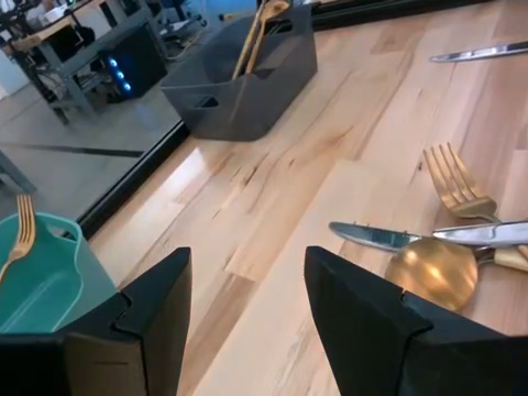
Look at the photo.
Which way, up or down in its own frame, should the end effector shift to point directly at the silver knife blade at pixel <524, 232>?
down
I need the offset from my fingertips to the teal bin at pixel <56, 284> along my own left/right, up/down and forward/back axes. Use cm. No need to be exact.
17 left; 15 down; 21 forward
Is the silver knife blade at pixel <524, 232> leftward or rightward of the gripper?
right
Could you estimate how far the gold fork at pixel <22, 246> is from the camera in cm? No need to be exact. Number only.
32
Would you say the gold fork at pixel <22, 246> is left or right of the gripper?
left
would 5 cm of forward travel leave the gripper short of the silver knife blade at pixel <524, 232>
Yes.
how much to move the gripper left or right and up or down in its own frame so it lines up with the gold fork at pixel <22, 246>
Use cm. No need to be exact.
19 left; 9 down
